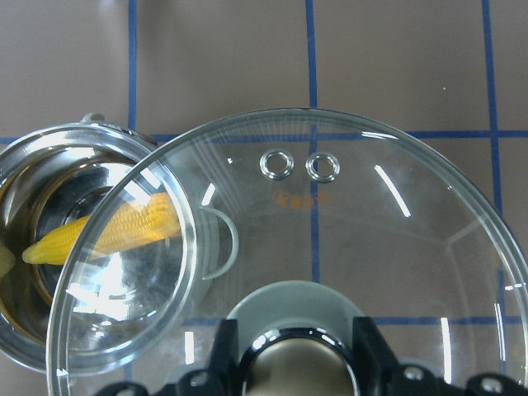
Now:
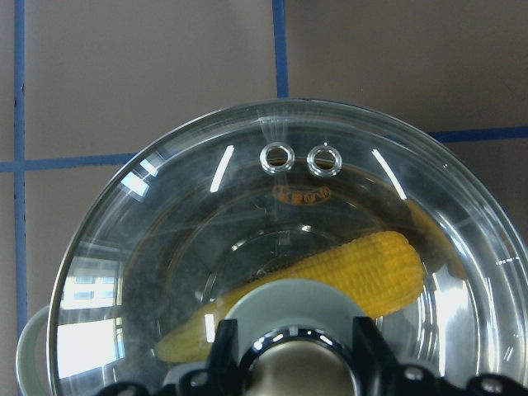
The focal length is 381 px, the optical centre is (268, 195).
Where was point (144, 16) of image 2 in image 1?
[44, 44]
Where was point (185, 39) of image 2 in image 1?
[70, 61]
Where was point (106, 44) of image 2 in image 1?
[17, 62]
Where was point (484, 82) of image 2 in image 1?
[263, 102]
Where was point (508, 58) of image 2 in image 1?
[280, 87]
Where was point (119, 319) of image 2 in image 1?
out of view
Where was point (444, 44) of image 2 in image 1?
[239, 76]
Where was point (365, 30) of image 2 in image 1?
[189, 63]
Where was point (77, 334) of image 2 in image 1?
out of view
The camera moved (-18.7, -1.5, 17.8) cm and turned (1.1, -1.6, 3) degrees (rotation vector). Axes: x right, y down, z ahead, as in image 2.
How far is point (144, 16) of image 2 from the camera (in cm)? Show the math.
Same point in image 1: (44, 44)
Lens distortion: small
Without the rotation = (44, 44) rotated by (-1.1, 1.6, -3) degrees = (52, 66)
Parallax in x = 52 − 144 = -92 px
Pixels from centre = 52 − 268 = -216 px
Depth = (focal length × move right − pixels from centre × move ahead) ÷ parallax = (381 × (-18.7) − (-216) × 17.8) ÷ (-92) = (-7124.7 − (-3844.8)) ÷ (-92) = -3279.9 ÷ (-92) = 35.7 cm
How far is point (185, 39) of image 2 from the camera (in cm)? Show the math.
Same point in image 1: (70, 61)
Lens distortion: small
Without the rotation = (70, 61) rotated by (-1.1, 1.6, -3) degrees = (78, 81)
Parallax in x = 78 − 185 = -107 px
Pixels from centre = 78 − 268 = -190 px
Depth = (focal length × move right − pixels from centre × move ahead) ÷ parallax = (381 × (-18.7) − (-190) × 17.8) ÷ (-107) = (-7124.7 − (-3382)) ÷ (-107) = -3742.7 ÷ (-107) = 35.0 cm
